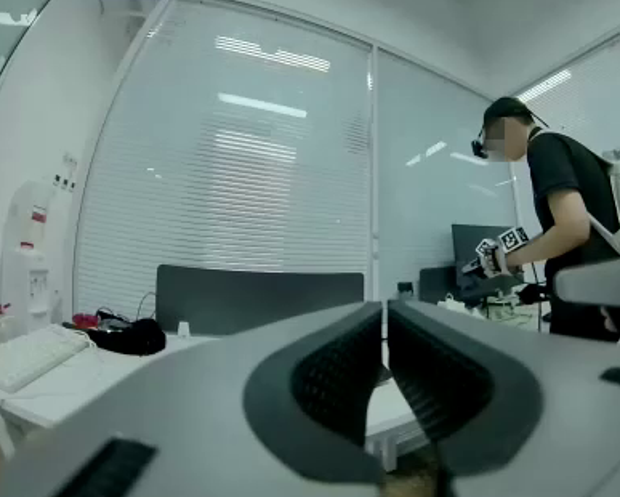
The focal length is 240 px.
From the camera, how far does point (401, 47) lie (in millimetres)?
1131

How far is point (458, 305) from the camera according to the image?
959 mm

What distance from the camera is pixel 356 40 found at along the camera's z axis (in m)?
1.09

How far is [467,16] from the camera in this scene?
1.29m

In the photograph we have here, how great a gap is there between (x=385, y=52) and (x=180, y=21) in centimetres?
120.1

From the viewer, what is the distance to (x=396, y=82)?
3.762 ft

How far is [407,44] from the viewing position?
114.4 cm

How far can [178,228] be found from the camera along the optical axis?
916mm

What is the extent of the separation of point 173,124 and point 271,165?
45.1 cm

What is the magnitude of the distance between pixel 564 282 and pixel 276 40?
1.48m

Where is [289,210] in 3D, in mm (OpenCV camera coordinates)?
(-88, -152, 1015)

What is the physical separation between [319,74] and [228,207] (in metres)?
0.82

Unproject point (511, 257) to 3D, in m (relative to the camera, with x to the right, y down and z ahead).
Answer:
(0.623, 0.063, 0.603)

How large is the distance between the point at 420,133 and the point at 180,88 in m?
1.26

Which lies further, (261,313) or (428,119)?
(428,119)

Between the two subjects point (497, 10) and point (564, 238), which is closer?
point (564, 238)

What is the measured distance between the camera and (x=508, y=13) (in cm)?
92.0

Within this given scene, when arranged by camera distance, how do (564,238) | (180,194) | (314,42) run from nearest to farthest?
1. (564,238)
2. (180,194)
3. (314,42)

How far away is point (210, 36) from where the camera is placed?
935mm

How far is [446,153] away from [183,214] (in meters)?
1.40

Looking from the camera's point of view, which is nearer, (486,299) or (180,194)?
(180,194)

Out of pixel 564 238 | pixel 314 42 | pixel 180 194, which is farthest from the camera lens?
pixel 314 42

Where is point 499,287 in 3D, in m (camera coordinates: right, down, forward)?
(0.954, 0.261, 1.034)
